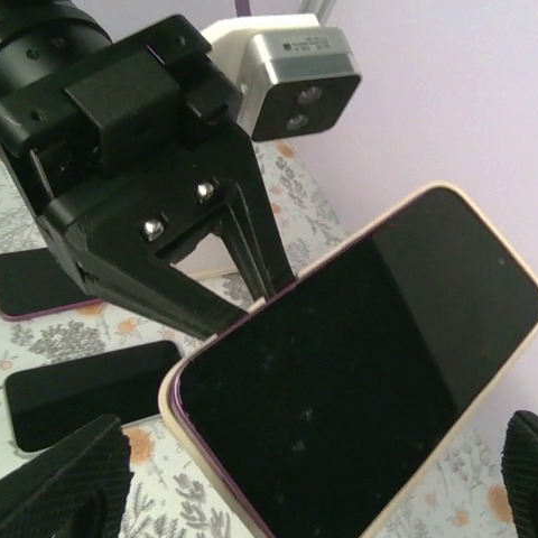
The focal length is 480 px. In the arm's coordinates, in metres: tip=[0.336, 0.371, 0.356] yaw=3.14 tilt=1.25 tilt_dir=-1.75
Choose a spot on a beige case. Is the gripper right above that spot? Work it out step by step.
Beige case: at (192, 443)
Going straight down, the gripper lands at: (235, 512)
Offset right in the picture ≈ -0.016 m
Offset up in the picture ≈ 0.015 m
Picture right, in the arm's axes = (cos(yaw), sin(yaw)) = (cos(3.14), sin(3.14)) = (-1.000, 0.002)
Picture up, in the arm's axes = (-sin(yaw), cos(yaw)) = (-0.002, -1.000)
Move = offset right * picture right + offset up * picture up = -0.016 * (-1.000, 0.002) + 0.015 * (-0.002, -1.000) = (0.016, -0.015) m
New position = tip + move = (0.336, 0.371) + (0.016, -0.015) = (0.352, 0.356) m
Distance to move = sqrt(0.016^2 + (-0.015)^2) = 0.022 m
Lined up (within 0.02 m)? 0.022 >= 0.02, so no
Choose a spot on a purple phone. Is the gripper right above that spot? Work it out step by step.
Purple phone: at (37, 291)
Going straight down, the gripper lands at: (235, 512)
Offset right in the picture ≈ -0.121 m
Offset up in the picture ≈ 0.244 m
Picture right, in the arm's axes = (cos(yaw), sin(yaw)) = (cos(3.14), sin(3.14)) = (-1.000, 0.002)
Picture up, in the arm's axes = (-sin(yaw), cos(yaw)) = (-0.002, -1.000)
Move = offset right * picture right + offset up * picture up = -0.121 * (-1.000, 0.002) + 0.244 * (-0.002, -1.000) = (0.121, -0.244) m
New position = tip + move = (0.336, 0.371) + (0.121, -0.244) = (0.457, 0.127) m
Distance to move = sqrt(0.121^2 + (-0.244)^2) = 0.272 m
Lined up (within 0.02 m)? 0.272 >= 0.02, so no
